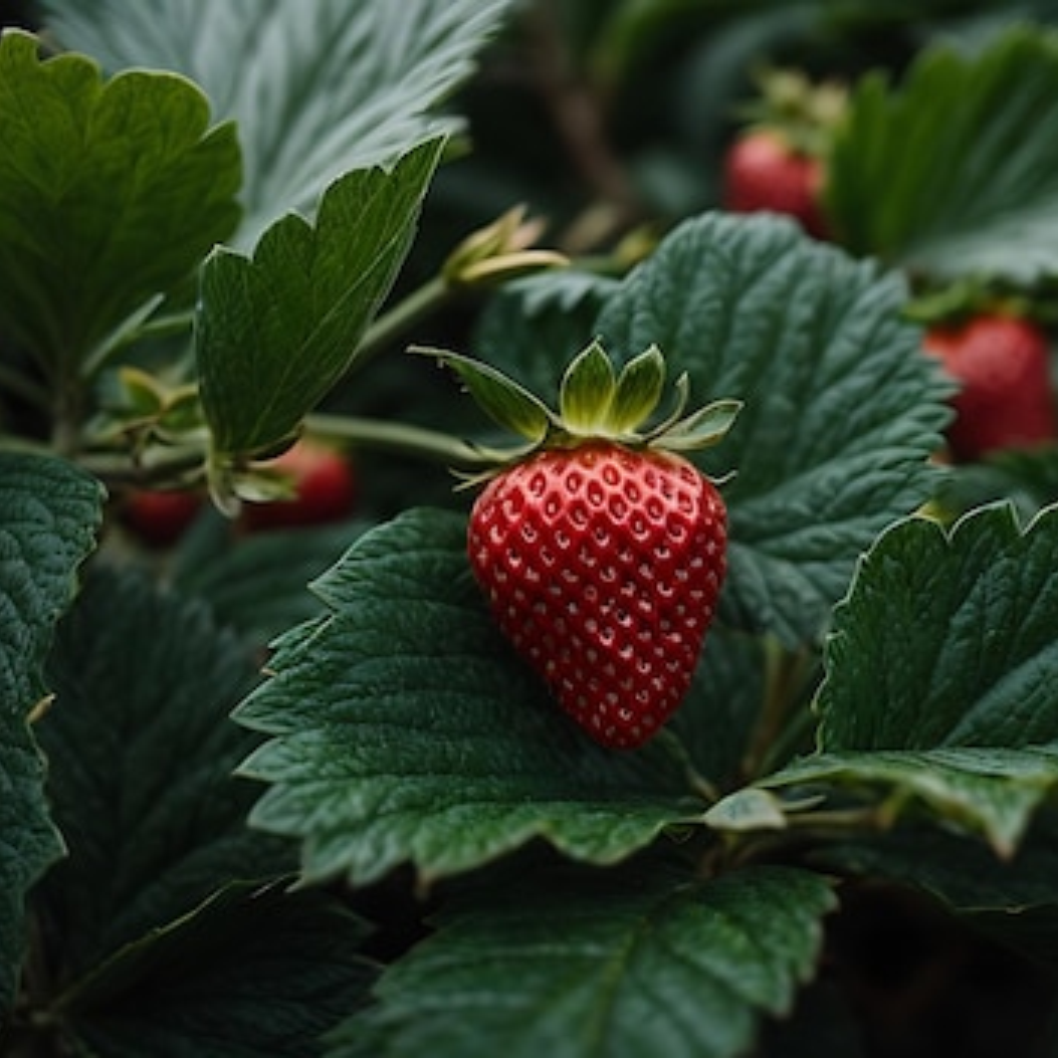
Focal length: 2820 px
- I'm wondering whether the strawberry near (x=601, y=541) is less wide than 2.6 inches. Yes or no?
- Yes
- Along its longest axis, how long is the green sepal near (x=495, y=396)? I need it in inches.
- 0.7 inches
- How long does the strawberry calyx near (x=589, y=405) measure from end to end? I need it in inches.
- 1.5 inches
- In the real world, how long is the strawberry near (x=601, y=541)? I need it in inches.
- 1.7 inches
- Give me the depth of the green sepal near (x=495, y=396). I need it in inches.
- 12.5 inches
